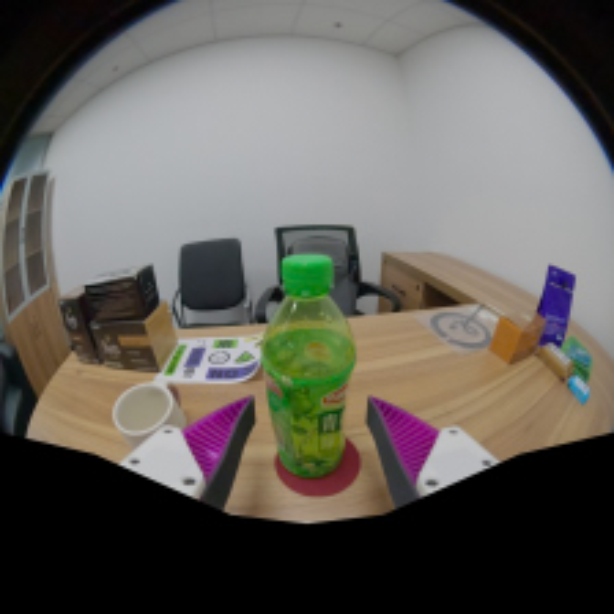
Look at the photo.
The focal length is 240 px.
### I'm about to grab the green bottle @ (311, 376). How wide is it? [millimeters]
approximately 53 mm

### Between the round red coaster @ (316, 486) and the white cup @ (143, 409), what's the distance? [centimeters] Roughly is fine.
approximately 20 cm

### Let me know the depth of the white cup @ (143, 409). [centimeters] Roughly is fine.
approximately 20 cm

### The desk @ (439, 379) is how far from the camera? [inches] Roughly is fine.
approximately 12 in

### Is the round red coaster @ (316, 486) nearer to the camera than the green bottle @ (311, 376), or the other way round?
the green bottle

